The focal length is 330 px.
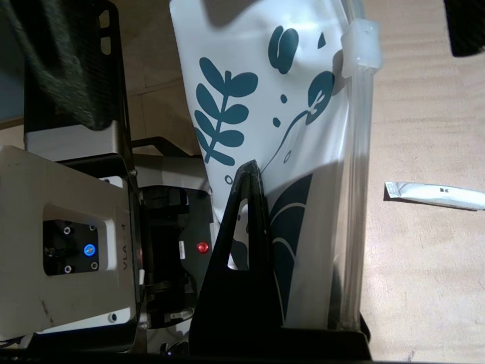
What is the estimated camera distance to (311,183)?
7.6 cm

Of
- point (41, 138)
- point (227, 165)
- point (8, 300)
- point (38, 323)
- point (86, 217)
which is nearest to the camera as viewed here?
point (227, 165)

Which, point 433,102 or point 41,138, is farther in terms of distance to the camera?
point 41,138

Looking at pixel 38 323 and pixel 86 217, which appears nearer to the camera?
pixel 38 323

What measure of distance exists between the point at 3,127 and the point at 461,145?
1.38 m

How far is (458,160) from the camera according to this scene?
0.23m

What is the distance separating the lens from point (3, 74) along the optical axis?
887mm

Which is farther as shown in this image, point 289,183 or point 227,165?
point 227,165

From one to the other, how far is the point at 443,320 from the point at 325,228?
0.654ft

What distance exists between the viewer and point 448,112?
0.798ft

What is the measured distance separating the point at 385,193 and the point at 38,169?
0.28 meters

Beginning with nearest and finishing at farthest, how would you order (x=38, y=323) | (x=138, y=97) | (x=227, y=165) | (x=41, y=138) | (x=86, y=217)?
(x=227, y=165), (x=38, y=323), (x=86, y=217), (x=41, y=138), (x=138, y=97)

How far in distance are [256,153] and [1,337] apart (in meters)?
0.21

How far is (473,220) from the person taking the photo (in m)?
0.23

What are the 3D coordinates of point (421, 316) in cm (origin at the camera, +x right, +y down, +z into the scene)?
(11.7, 8.8, 21.7)

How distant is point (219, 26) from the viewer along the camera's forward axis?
0.10 meters

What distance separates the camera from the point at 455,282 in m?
0.22

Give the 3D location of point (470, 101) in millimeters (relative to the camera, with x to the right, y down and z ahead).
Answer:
(167, -60, 244)

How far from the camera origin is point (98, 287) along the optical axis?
1.126ft

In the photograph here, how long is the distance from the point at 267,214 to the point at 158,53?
1.16 m

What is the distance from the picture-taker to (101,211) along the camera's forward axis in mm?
379

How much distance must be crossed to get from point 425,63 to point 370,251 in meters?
0.15

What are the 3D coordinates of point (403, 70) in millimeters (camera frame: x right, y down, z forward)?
(123, -85, 254)
